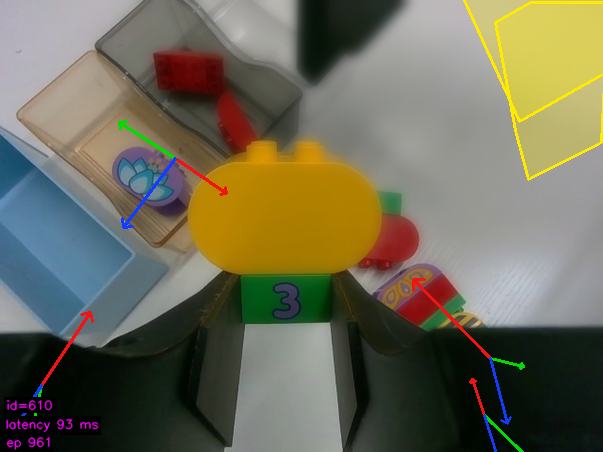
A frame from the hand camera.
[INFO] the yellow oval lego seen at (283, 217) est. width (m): 0.040
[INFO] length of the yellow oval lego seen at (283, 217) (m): 0.061
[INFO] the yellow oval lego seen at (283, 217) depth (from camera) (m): 0.119
